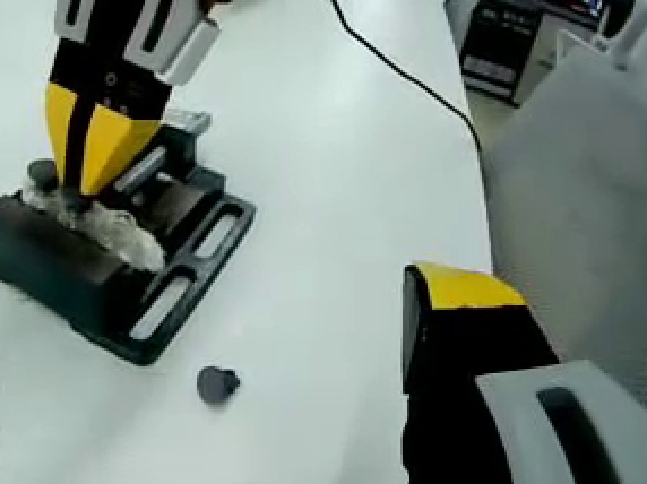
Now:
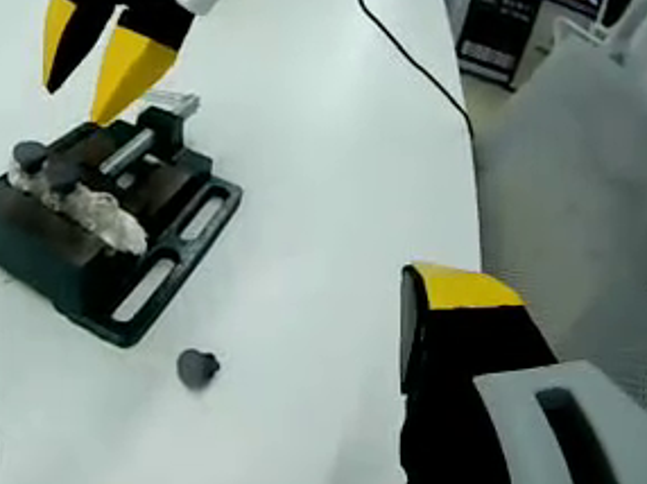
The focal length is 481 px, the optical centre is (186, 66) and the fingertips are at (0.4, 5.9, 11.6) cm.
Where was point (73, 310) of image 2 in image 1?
[90, 329]
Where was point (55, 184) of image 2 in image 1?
[71, 202]
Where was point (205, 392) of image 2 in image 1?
[224, 407]
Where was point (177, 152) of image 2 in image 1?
[190, 170]
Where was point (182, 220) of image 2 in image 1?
[196, 238]
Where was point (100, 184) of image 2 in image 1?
[117, 202]
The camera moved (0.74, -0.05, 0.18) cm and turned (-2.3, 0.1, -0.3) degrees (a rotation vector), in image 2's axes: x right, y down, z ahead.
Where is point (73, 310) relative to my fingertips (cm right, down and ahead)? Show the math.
Same point in image 1: (90, 329)
Lens distortion: too large to triangulate
Depth by eye ≈ 20.9 cm
Right of the camera ≈ -5.6 cm
Down from the camera ≈ 12.0 cm
From the fingertips = (right, down, depth) - fingertips = (-5.6, 12.0, 20.9) - (0.4, 5.9, 11.6) = (-6.0, 6.1, 9.3) cm
Between the fingers? no
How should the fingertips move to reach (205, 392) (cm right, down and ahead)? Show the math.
Same point in image 1: (224, 407)
Lens distortion: too large to triangulate
Depth by eye ≈ 18.6 cm
Right of the camera ≈ 0.9 cm
Down from the camera ≈ 15.2 cm
From the fingertips = (right, down, depth) - fingertips = (0.9, 15.2, 18.6) - (0.4, 5.9, 11.6) = (0.5, 9.3, 7.0) cm
Between the fingers? no
